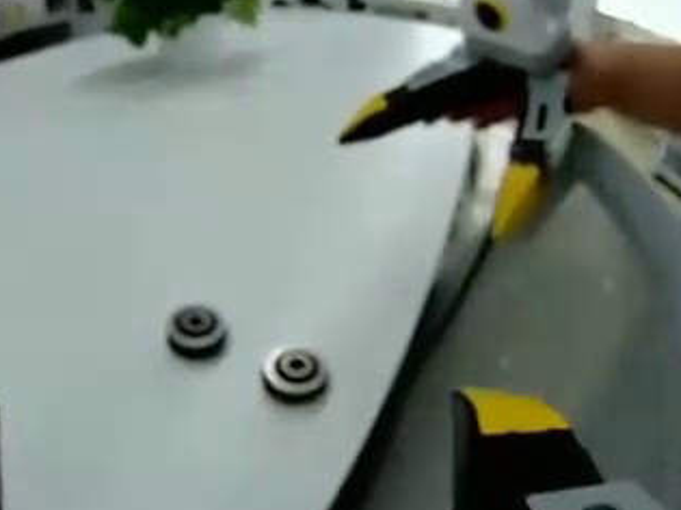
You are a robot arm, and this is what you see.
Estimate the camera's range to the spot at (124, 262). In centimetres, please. 37.9
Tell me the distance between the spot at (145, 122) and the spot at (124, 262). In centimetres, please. 34.9
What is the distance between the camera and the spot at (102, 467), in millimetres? 230
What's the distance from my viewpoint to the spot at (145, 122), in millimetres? 636
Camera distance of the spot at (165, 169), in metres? 0.521
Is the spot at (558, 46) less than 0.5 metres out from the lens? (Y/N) Y
